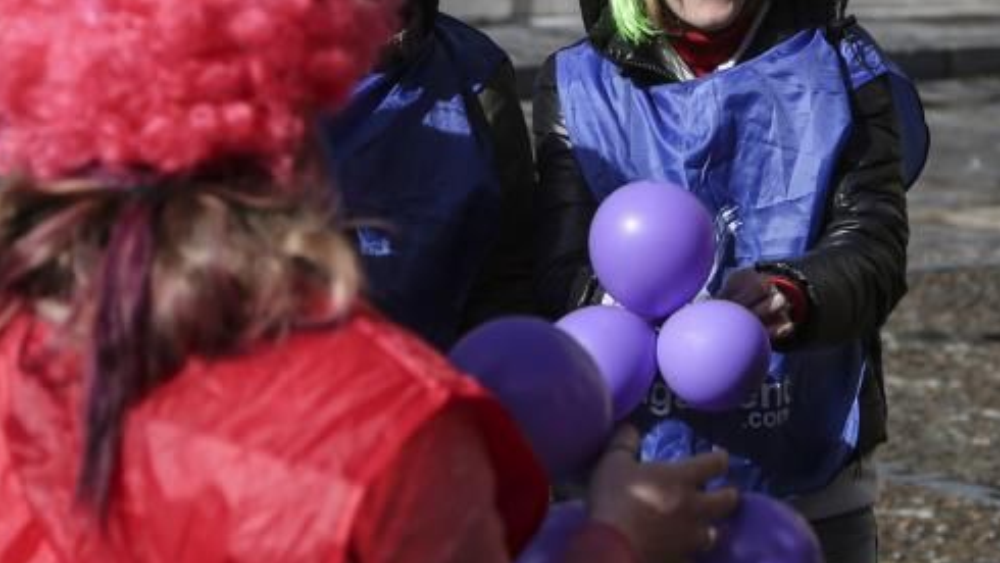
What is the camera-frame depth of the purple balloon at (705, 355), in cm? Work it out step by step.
Edge pixels: (656, 353), (769, 353)
True size across the view ≈ 11.9 cm
Apparent size = 769 - 656 = 113 px
Focal length ≈ 2910 px
Distance from the camera = focal length * true size / apparent size = 2910 * 11.9 / 113 = 306.5 cm
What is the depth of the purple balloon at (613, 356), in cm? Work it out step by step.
Edge pixels: (585, 306), (643, 405)
True size across the view ≈ 11.1 cm
Apparent size = sqrt((643 - 585)^2 + (405 - 306)^2) = 115 px
Distance from the camera = focal length * true size / apparent size = 2910 * 11.1 / 115 = 280.9 cm
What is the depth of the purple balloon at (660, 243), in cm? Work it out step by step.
Edge pixels: (652, 180), (653, 323)
True size across the view ≈ 15.1 cm
Apparent size = sqrt((653 - 652)^2 + (323 - 180)^2) = 143 px
Distance from the camera = focal length * true size / apparent size = 2910 * 15.1 / 143 = 307.3 cm
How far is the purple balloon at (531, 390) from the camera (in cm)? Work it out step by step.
Edge pixels: (478, 326), (593, 463)
True size across the view ≈ 15.1 cm
Apparent size = sqrt((593 - 478)^2 + (463 - 326)^2) = 179 px
Distance from the camera = focal length * true size / apparent size = 2910 * 15.1 / 179 = 245.5 cm
